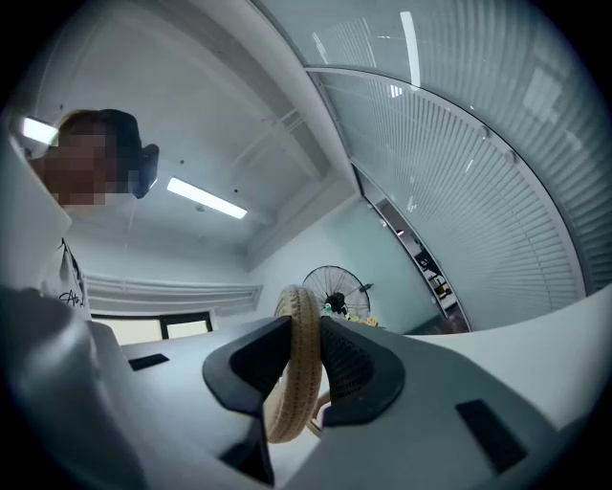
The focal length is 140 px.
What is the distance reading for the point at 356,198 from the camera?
96.28 inches

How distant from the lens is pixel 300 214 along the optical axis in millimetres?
3029

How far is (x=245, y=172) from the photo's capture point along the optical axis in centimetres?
226.4

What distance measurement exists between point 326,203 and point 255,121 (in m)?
1.855

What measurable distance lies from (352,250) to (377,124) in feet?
6.090

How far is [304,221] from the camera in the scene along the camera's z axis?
293.7 centimetres

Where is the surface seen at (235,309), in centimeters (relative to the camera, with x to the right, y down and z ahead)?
(-152.7, 134.4, 276.6)

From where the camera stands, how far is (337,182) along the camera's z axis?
274.8 cm

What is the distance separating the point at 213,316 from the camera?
7.682ft

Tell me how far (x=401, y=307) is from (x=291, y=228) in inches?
98.09

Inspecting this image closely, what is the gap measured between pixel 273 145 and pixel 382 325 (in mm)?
3317

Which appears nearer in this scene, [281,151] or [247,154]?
[247,154]

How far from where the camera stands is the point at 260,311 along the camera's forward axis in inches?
119.52

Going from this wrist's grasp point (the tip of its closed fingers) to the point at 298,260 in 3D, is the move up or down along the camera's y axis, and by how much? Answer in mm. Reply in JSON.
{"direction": "down", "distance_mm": 221}

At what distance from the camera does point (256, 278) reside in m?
3.284

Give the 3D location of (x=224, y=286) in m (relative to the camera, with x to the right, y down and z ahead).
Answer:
(-1.487, 0.716, 2.338)

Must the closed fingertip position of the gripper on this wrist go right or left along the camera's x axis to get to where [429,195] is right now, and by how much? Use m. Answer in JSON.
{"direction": "right", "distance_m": 0.714}

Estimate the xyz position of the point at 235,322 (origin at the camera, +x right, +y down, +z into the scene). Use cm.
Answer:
(-146.4, 156.3, 258.7)

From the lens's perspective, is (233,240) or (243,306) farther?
(233,240)

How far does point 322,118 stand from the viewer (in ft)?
3.949

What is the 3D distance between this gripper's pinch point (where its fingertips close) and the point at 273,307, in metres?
3.113

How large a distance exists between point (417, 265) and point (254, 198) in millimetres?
3137

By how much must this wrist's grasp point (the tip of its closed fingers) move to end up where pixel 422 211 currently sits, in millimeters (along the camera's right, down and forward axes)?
(821, -306, 745)

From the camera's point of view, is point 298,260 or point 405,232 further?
point 298,260

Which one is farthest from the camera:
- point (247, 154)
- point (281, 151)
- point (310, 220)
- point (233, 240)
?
point (233, 240)

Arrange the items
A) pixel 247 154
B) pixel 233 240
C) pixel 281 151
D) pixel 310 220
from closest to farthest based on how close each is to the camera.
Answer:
pixel 247 154 < pixel 281 151 < pixel 310 220 < pixel 233 240

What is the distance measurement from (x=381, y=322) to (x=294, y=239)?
2165 mm
